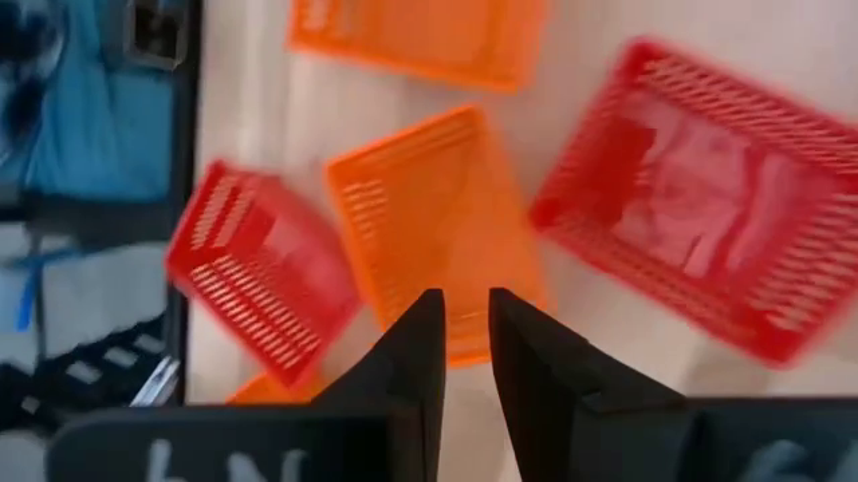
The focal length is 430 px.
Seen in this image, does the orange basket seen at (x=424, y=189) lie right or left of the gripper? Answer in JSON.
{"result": "left"}
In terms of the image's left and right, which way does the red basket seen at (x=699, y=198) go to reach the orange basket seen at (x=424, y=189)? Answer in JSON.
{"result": "left"}
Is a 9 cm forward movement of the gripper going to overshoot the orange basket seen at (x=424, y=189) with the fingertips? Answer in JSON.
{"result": false}
